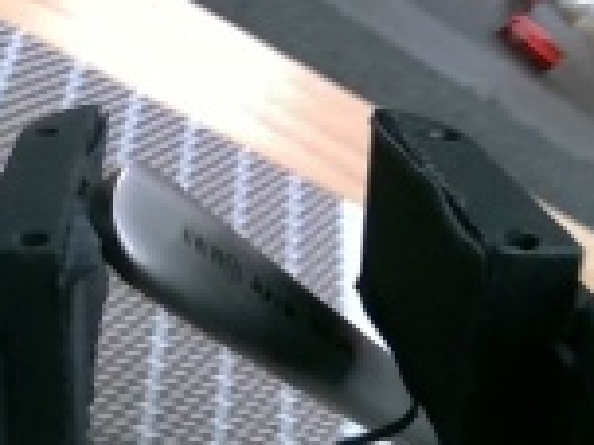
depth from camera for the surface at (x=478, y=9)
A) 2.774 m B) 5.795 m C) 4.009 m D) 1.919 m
D
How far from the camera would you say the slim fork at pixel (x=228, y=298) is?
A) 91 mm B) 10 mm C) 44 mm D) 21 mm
A
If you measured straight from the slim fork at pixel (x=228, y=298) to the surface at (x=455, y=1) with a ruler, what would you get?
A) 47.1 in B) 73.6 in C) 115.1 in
B
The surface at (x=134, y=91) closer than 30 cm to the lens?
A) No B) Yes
B
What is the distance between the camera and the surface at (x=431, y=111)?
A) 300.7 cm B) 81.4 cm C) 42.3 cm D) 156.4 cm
D
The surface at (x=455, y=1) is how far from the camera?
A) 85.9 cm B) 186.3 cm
B
